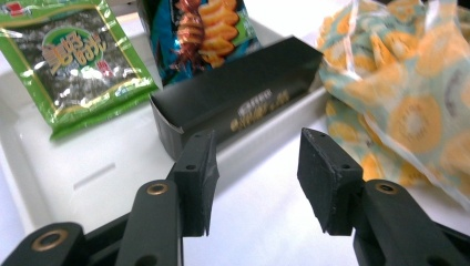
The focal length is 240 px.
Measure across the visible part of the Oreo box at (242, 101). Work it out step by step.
Actual span ≈ 6.7 cm
Edges: (227, 63), (252, 126)
Span in the image = √((252 - 227)² + (126 - 63)²) = 68 px
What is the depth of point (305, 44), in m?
0.27
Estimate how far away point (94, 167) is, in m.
0.21
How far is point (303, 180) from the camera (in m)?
0.10
